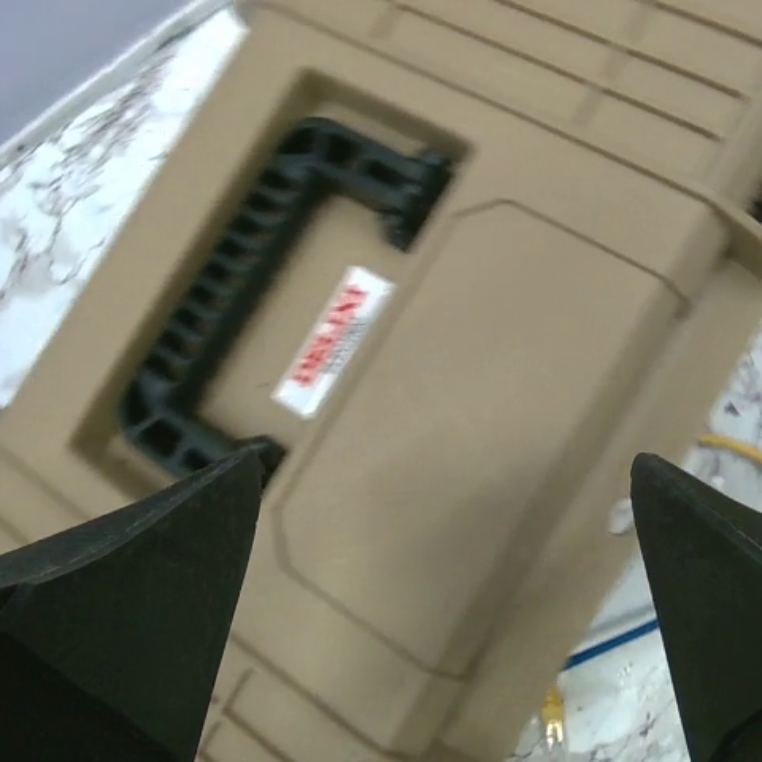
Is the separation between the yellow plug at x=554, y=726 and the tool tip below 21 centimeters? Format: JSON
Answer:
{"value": false}
